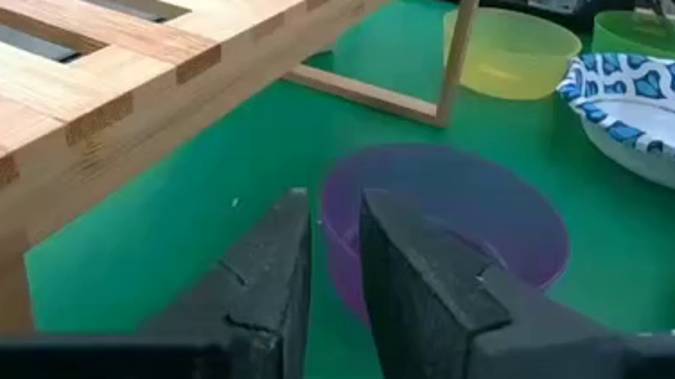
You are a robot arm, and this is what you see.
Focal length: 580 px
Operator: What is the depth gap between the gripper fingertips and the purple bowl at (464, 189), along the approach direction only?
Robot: 7.4 in.
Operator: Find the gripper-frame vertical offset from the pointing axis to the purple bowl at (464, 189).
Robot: 3.7 in down.
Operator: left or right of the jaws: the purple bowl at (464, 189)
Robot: Right.
